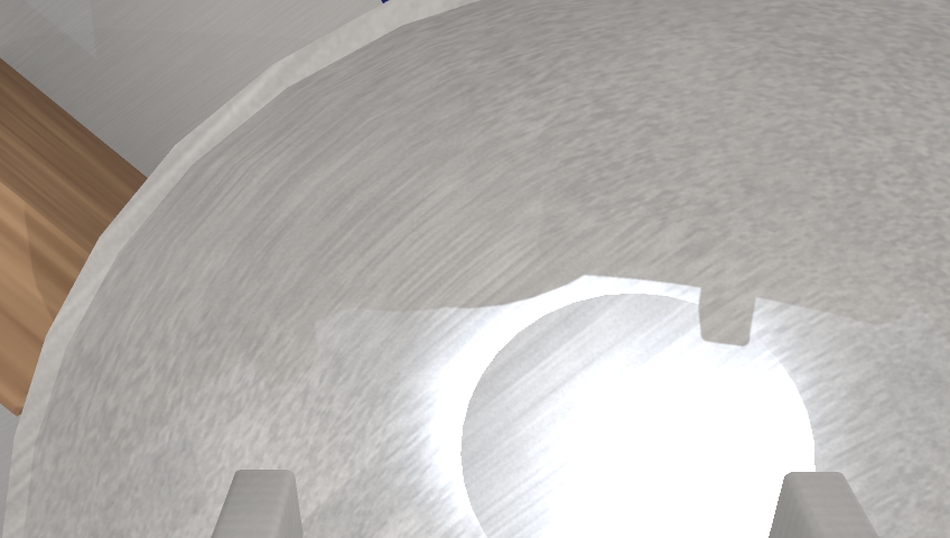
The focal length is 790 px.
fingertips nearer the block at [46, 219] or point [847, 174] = point [847, 174]
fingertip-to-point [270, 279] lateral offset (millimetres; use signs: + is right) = -44
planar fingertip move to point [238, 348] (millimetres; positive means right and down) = [-50, -12]
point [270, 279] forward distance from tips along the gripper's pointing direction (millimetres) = 26
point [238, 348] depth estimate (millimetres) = 136
